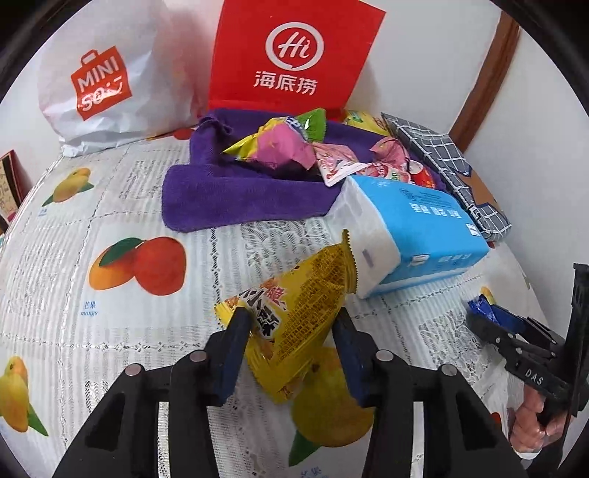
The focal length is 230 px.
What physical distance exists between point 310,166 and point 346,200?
0.04 metres

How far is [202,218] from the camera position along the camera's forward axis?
16.4 centimetres

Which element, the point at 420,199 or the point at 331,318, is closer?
the point at 331,318

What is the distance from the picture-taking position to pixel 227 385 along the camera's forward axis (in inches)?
2.74

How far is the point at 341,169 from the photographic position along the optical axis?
0.597ft

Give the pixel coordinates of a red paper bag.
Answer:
(295, 55)

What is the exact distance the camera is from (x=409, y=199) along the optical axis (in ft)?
0.52

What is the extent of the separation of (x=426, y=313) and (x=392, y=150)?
0.24m

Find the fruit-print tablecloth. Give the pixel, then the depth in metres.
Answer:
(110,331), 0.103 metres

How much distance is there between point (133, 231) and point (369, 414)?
0.712 ft

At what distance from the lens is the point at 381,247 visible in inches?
5.38

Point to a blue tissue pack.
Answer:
[416,228]

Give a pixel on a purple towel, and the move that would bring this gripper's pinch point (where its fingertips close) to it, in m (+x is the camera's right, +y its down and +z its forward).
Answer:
(236, 191), offset (-0.040, -0.083, 0.031)

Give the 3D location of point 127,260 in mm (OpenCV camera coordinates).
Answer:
(-121, 4, 136)

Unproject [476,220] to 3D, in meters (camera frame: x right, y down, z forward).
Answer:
(0.285, -0.053, 0.257)

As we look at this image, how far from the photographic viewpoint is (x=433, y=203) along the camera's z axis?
6.71 inches

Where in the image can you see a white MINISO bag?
[110,74]

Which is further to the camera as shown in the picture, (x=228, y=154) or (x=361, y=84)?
(x=361, y=84)

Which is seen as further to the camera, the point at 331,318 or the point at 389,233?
the point at 389,233

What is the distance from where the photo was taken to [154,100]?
20.8cm

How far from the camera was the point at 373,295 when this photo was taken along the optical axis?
16.4 centimetres

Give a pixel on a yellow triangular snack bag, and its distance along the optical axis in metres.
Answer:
(302,294), 0.110 metres

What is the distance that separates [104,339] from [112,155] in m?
0.25
